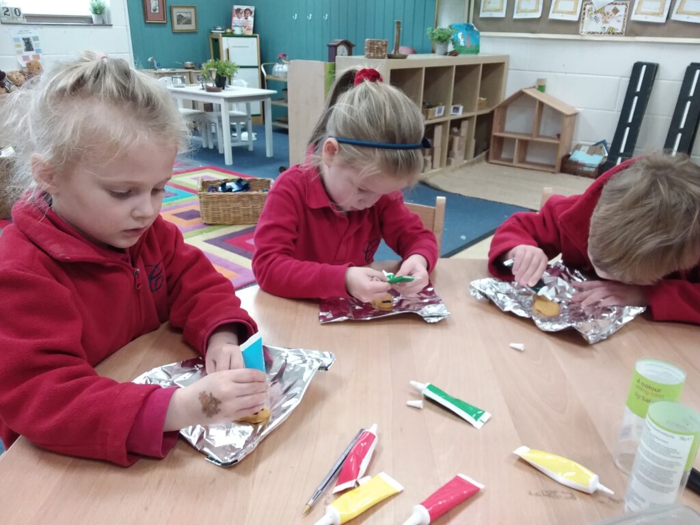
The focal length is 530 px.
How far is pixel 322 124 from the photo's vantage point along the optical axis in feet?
3.83

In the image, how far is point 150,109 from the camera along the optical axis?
726 mm

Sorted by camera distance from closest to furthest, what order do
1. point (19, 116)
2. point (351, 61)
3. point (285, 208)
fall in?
point (19, 116)
point (285, 208)
point (351, 61)

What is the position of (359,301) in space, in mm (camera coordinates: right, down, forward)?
(17, 74, 1001)

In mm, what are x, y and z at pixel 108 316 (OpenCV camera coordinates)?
(-360, 80, 795)

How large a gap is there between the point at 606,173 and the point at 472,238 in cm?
170

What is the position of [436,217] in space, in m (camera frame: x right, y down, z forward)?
(0.22, -0.11, 1.35)

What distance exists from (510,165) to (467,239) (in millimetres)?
1670

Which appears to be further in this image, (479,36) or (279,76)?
(279,76)

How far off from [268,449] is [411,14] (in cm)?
452

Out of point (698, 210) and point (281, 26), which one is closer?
point (698, 210)

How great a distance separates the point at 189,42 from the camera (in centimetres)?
573

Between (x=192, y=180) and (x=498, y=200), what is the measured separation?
2.14m

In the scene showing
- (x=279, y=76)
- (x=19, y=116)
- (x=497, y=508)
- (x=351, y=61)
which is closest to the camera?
(x=497, y=508)

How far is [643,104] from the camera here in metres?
3.52

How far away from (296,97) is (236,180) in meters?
0.64

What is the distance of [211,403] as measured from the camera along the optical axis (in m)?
0.62

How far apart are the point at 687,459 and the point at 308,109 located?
2971 mm

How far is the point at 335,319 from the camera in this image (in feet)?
3.07

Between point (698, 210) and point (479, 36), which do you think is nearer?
point (698, 210)

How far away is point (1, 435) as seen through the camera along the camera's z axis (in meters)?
0.75

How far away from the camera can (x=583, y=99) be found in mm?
3855

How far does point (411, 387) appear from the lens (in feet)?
2.48
